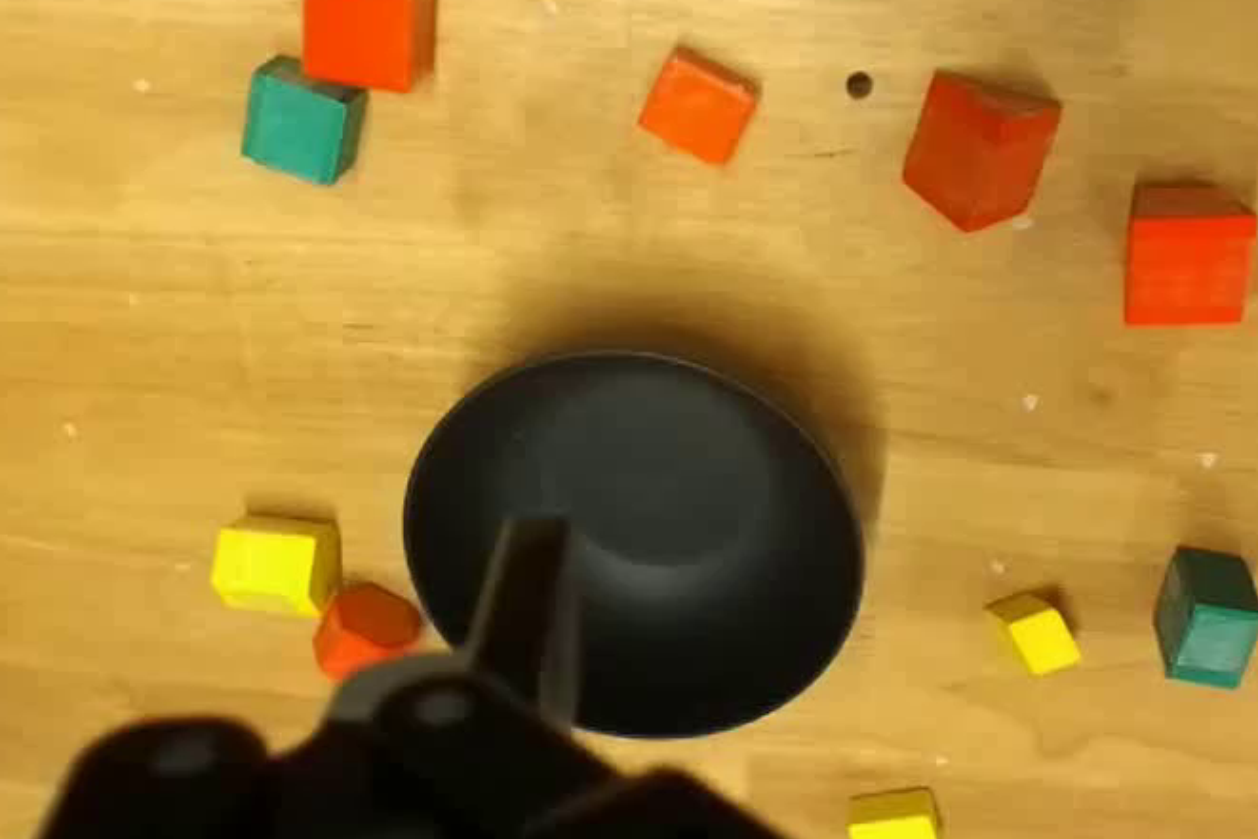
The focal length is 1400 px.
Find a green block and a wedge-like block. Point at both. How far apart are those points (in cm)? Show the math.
Green block: at (301, 124), depth ≈ 48.6 cm
Wedge-like block: at (981, 151), depth ≈ 45.2 cm
Offset in the image plane ≈ 23.0 cm
Depth offset = 48.6 - 45.2 = 3.4 cm
Distance = √(offset in the image plane² + depth offset²) = √(23.0² + 3.4²) = 23.2 cm
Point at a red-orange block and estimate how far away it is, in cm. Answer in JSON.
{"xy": [364, 628], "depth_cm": 58.7}
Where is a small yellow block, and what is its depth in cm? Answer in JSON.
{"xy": [1034, 638], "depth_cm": 56.1}
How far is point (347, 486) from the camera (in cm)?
58.7
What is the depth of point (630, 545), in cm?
58.0
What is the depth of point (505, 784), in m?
0.103
